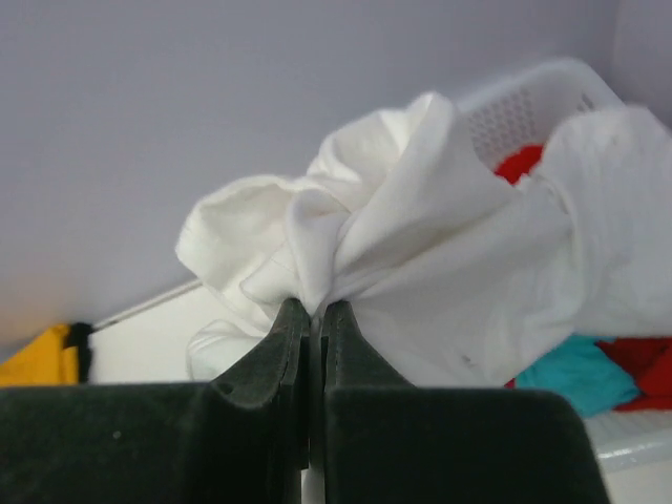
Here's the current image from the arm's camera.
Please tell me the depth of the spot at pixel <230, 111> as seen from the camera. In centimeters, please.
38.8
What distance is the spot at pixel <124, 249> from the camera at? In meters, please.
0.562
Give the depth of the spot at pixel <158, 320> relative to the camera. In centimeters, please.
65.1
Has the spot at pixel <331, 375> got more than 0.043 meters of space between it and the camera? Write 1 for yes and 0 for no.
1
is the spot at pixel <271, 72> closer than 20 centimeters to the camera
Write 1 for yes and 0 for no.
0
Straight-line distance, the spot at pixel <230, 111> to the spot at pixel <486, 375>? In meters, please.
0.324
